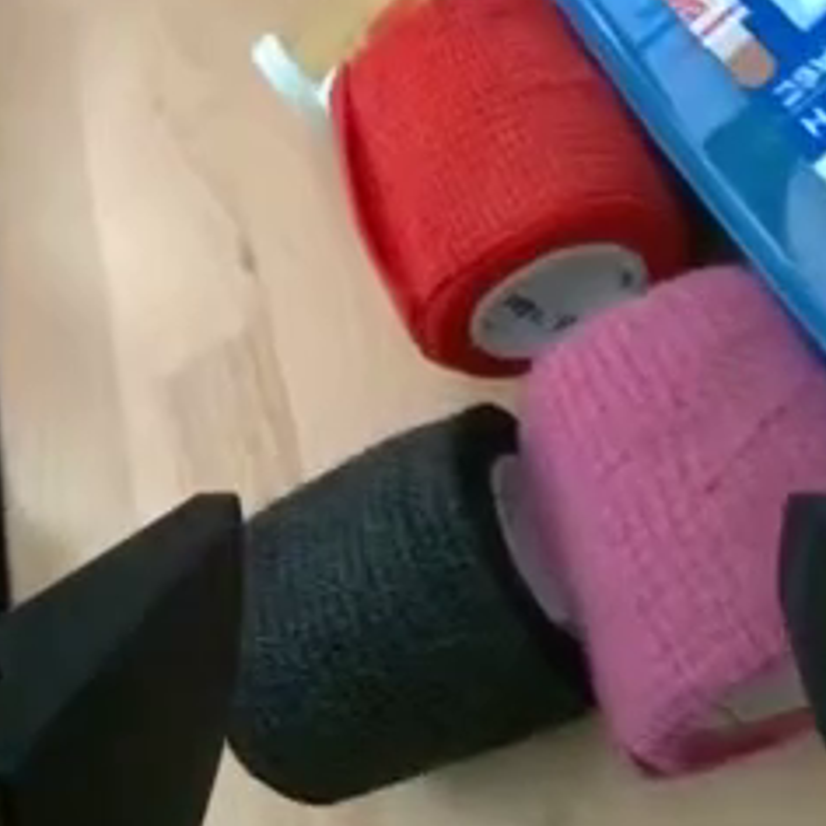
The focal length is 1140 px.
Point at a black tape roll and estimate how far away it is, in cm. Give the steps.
Location: (411, 666)
Opposite edges: (335, 469), (435, 768)
Size in pixels = sqrt((435 - 335)**2 + (768 - 469)**2) = 315 px
Physical size ~ 4.7 cm
Depth = focal length * physical size / size in pixels = 1140 * 4.7 / 315 = 17.0 cm
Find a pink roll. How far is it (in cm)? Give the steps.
Location: (698, 421)
Opposite edges: (646, 299), (807, 728)
Size in pixels = sqrt((807 - 646)**2 + (728 - 299)**2) = 458 px
Physical size ~ 6.0 cm
Depth = focal length * physical size / size in pixels = 1140 * 6.0 / 458 = 14.9 cm
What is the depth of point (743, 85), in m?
0.157
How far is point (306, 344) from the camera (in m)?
0.247
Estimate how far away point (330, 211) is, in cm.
25.5
